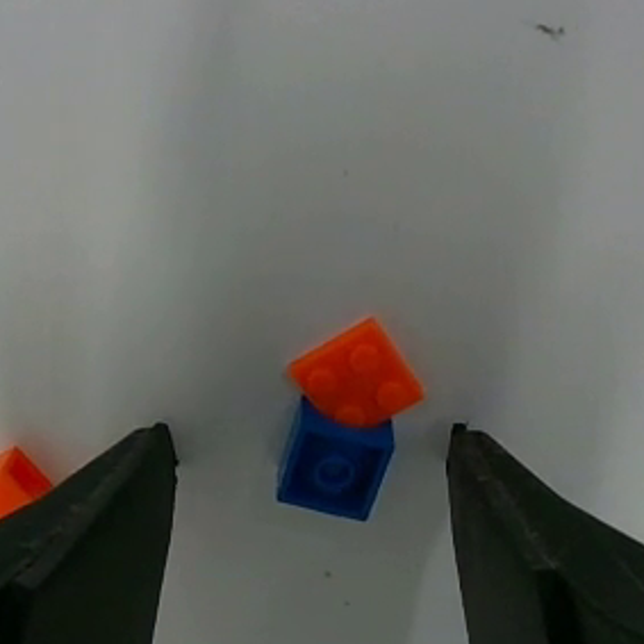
[request] From the camera's viewpoint, should the orange brick at pixel (5,483) be moved right or left to close the sideways gap to the small blue brick at pixel (333,467)? Return JSON.
[reply] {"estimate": "right"}
[request] Which way should the wrist camera pan, right or left, to push the orange brick at pixel (5,483) out of the image soonest? Return JSON.
[reply] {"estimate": "right"}
